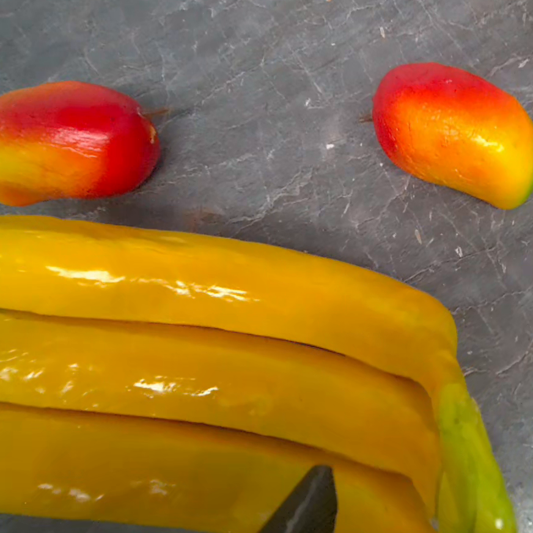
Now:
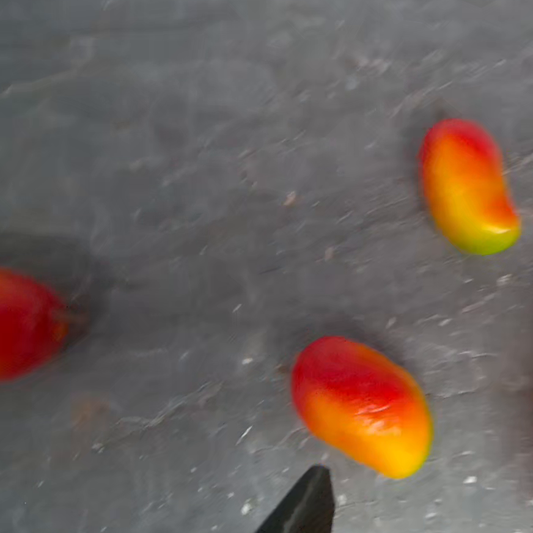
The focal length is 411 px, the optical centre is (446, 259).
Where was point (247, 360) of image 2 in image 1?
[330, 145]
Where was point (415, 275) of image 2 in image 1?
[478, 27]
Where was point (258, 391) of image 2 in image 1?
[348, 171]
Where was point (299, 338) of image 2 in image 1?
[374, 114]
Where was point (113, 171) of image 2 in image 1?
[166, 16]
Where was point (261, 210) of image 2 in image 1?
[307, 11]
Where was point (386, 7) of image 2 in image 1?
out of view
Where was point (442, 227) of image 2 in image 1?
out of view
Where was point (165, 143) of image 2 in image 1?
out of view
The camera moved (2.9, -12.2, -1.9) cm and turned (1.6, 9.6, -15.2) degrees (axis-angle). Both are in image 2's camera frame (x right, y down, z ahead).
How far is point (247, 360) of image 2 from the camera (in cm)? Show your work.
In image 1: (330, 145)
Lens distortion: small, but non-square pixels can throw off triangulation
Depth ≈ 22.7 cm
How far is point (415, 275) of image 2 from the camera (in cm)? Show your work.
In image 1: (478, 27)
Lens distortion: small, but non-square pixels can throw off triangulation
Depth ≈ 25.8 cm
